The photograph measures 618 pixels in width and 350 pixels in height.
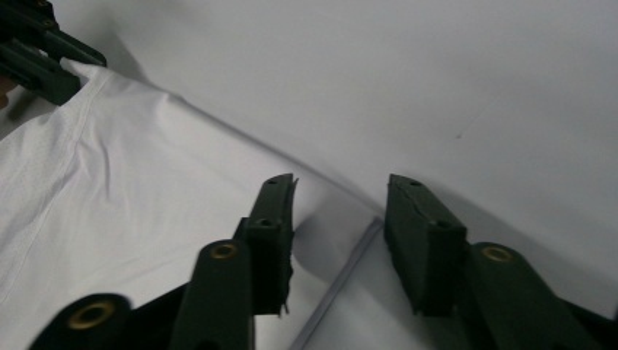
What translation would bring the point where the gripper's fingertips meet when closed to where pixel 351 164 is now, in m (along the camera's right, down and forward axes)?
(0.008, -0.011, 0.011)

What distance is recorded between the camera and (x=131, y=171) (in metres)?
0.177

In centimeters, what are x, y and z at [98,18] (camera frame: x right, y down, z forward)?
(-18.1, -13.5, 27.1)

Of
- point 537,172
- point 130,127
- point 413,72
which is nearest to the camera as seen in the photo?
point 537,172

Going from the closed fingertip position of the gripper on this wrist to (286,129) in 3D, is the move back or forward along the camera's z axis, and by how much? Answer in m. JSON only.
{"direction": "forward", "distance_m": 0.031}

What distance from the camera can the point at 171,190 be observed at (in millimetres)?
159

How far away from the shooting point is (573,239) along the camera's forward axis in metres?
0.087

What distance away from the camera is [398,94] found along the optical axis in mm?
126

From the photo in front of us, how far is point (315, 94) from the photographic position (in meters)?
0.144

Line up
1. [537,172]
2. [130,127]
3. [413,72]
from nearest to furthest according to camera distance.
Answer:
[537,172], [413,72], [130,127]

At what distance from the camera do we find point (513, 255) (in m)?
0.064

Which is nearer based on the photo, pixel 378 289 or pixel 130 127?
pixel 378 289

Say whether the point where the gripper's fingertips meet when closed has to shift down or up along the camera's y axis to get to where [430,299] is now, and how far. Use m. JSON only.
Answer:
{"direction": "down", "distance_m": 0.022}

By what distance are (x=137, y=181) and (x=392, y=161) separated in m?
0.136

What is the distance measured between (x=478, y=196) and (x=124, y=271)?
157mm

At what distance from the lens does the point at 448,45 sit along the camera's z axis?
12.5 cm

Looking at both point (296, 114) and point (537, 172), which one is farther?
point (296, 114)

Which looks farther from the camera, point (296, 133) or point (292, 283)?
point (296, 133)

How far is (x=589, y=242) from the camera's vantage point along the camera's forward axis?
0.086 m

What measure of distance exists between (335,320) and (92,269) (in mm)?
134

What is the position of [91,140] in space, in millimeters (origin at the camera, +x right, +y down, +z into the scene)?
(-132, -21, 191)

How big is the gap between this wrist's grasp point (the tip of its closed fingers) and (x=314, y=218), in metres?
0.015

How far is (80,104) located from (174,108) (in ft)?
0.218

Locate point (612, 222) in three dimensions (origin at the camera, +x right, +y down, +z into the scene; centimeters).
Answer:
(8.2, 1.3, 8.5)

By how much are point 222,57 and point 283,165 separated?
3.39 inches

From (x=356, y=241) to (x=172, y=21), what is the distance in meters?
0.198

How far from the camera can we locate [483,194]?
0.101 m
